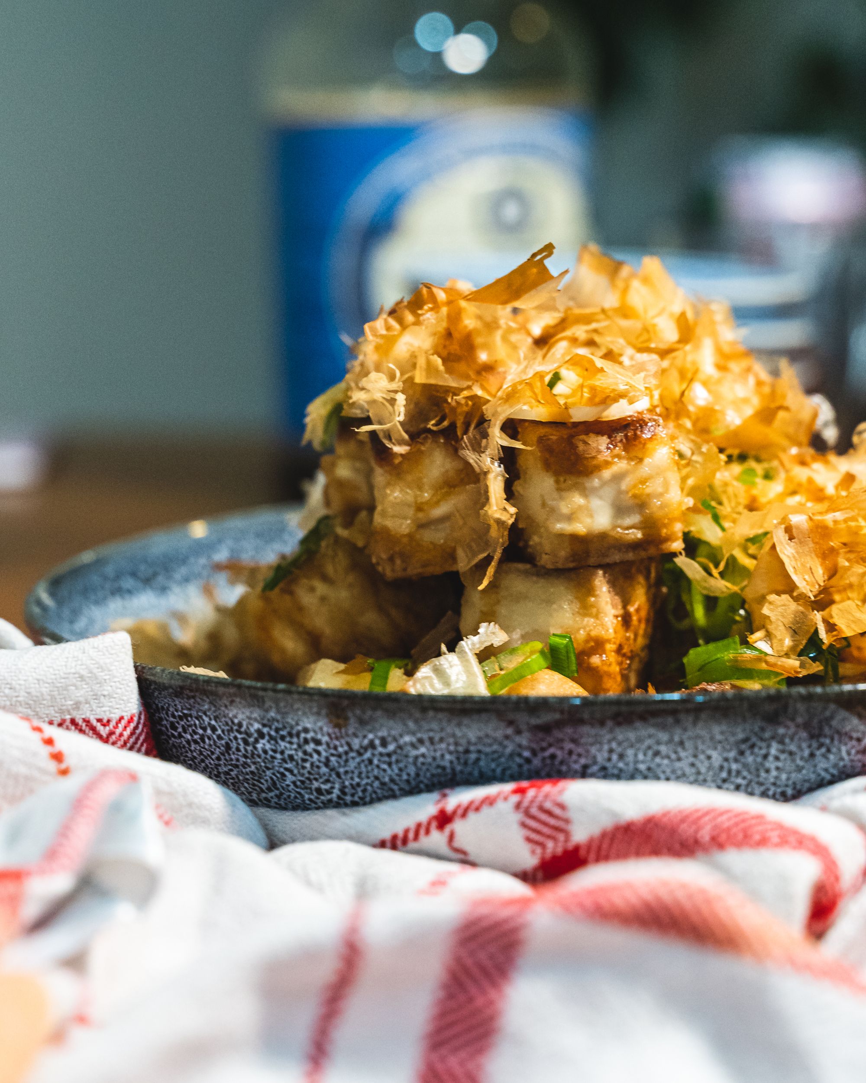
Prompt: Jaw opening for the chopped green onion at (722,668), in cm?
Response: About 0.8 cm across.

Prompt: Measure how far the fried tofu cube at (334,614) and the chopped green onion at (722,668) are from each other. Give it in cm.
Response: 7.7 cm or so.

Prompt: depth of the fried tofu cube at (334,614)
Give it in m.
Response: The fried tofu cube at (334,614) sits about 0.371 m away.

